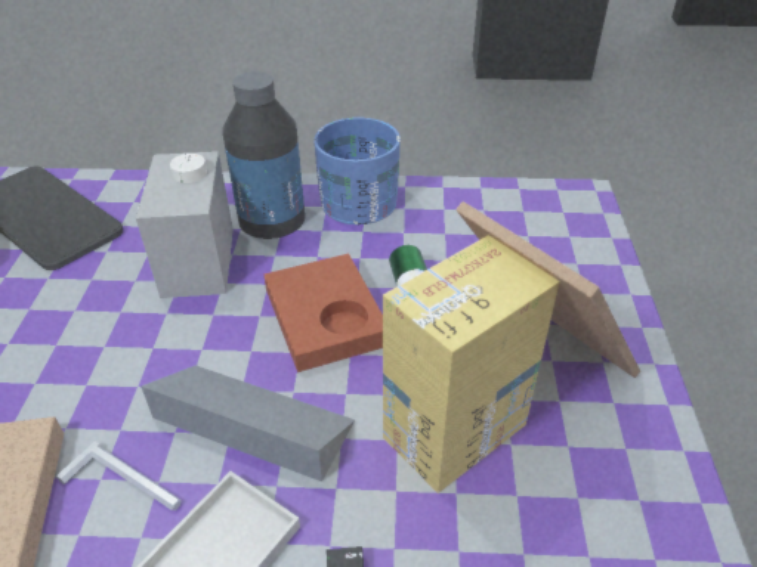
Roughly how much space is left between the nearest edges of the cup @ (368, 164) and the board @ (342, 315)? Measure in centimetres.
5.7
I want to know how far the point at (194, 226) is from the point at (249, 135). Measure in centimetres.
8.5
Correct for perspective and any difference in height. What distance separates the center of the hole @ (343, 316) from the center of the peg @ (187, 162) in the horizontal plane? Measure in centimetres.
14.7
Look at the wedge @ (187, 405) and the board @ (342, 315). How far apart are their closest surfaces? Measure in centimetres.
2.0
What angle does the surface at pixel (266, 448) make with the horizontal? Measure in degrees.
90
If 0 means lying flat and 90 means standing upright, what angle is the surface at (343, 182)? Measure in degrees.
89
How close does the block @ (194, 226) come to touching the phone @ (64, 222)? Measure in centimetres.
4.2
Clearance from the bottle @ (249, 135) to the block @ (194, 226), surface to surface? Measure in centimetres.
0.6
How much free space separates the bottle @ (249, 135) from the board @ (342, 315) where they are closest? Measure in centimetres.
6.0
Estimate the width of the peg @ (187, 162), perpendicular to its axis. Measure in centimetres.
2.5
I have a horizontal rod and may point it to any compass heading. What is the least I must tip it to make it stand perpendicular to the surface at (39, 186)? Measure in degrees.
90
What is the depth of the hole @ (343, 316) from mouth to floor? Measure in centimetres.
1.2
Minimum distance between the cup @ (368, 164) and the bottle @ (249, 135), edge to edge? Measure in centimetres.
1.4
